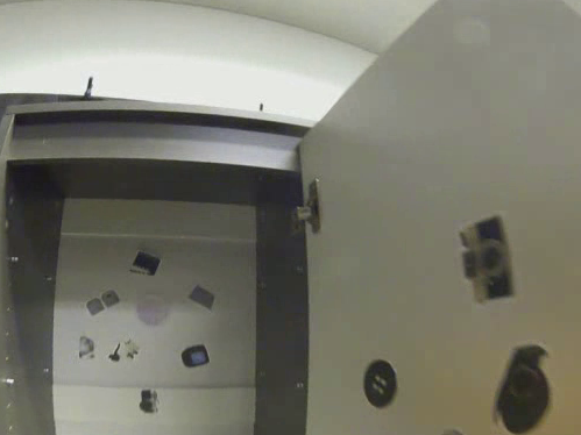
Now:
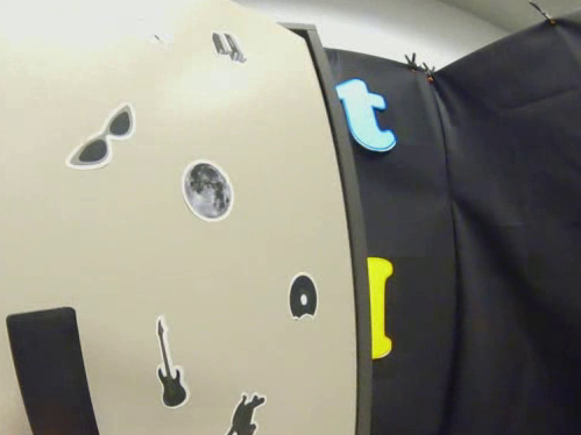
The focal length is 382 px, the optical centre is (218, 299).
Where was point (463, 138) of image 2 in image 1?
hidden
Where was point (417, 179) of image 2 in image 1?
hidden
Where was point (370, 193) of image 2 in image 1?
hidden
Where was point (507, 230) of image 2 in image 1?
hidden
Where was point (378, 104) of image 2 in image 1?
hidden
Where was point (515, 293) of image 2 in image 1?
hidden
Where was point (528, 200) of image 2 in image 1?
hidden
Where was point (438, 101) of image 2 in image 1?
hidden
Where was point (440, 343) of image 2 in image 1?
out of view
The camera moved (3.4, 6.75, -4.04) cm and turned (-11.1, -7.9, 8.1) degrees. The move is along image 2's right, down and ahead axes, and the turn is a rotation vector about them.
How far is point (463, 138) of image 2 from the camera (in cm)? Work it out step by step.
Match in image 1: hidden, so can't triangulate
Depth ~ 76.7 cm
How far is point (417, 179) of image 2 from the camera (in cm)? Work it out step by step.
Match in image 1: hidden, so can't triangulate
Depth ~ 83.9 cm
